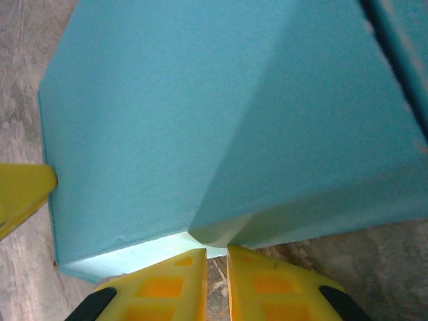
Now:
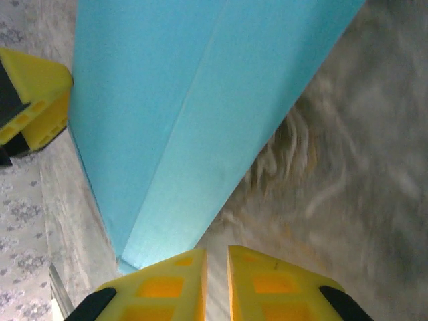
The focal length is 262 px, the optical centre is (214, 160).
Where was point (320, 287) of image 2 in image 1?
on the gripper
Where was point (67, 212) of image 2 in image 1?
[24, 256]
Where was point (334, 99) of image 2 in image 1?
[310, 253]
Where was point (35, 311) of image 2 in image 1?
out of view
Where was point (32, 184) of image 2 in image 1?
out of view
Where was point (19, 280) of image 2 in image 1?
out of view
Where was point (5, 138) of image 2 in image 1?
out of view
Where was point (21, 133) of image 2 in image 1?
out of view
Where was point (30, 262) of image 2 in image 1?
out of view
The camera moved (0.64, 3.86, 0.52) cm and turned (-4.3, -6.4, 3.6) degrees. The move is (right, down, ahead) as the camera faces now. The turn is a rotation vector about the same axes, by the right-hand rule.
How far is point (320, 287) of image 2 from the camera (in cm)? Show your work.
Same point in image 1: it moves with the camera, so can't triangulate
Depth ≈ 6.3 cm
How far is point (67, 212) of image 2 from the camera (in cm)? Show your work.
Same point in image 1: (24, 256)
Lens distortion: small
With the camera's turn undone = (24, 256) rotated by (4.3, 6.4, -3.6) degrees = (74, 238)
Shift in y = 238 - 212 = 26 px
Pixels from centre = 238 - 160 = 78 px
Depth = (focal length * move down - pixels from centre * move ahead) / shift = (262 * 3.86 - 78 * 0.52) / 26 = (1011.32 - 40.56) / 26 = 970.76 / 26 = 37.3 cm
